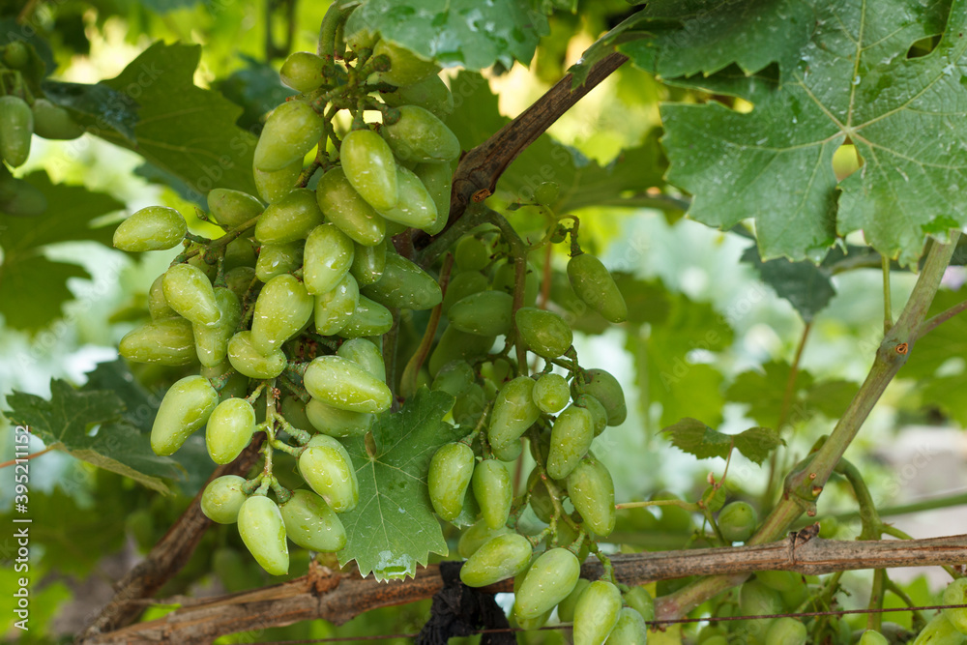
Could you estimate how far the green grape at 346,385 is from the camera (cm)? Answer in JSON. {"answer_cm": 30.2}
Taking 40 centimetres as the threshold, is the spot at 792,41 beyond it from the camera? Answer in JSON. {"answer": false}
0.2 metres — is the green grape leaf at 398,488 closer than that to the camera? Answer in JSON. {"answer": false}
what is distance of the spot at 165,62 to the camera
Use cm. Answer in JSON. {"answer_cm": 45.7}
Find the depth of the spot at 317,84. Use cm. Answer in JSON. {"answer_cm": 30.7}
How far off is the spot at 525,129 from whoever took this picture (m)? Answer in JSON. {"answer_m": 0.343}
